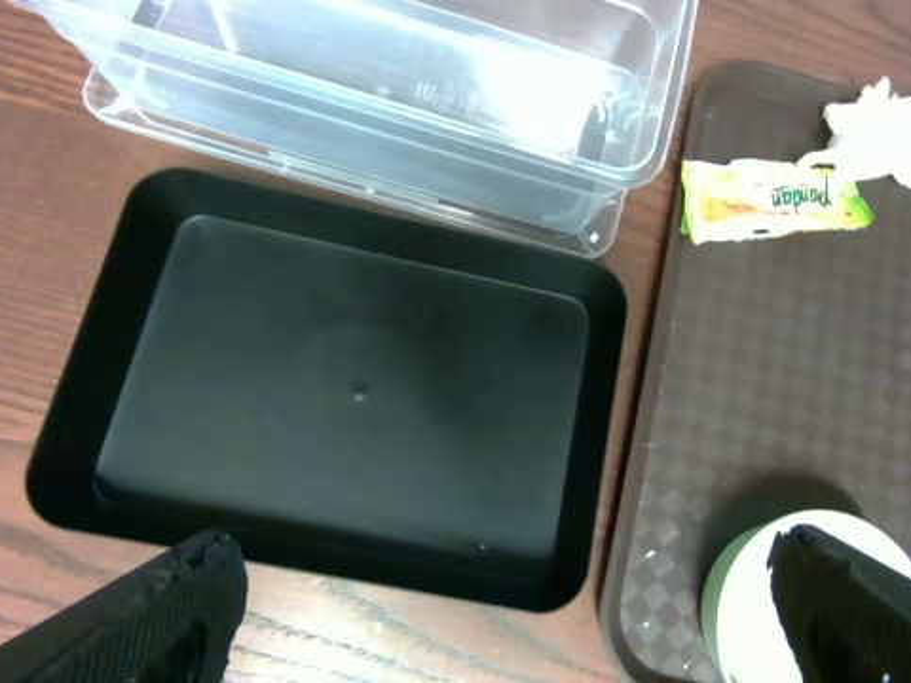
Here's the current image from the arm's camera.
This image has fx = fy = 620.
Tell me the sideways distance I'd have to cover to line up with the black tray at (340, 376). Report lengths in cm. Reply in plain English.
The left-right offset of the black tray at (340, 376) with respect to the end effector is 9.2cm to the left.
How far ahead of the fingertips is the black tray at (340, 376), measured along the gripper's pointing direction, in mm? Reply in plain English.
Projected onto the approach axis, the distance from the fingertips to the black tray at (340, 376) comes to 231mm.
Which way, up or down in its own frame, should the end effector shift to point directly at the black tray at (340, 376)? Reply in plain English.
To aim directly at the black tray at (340, 376), the end effector must shift, in its own frame, down.
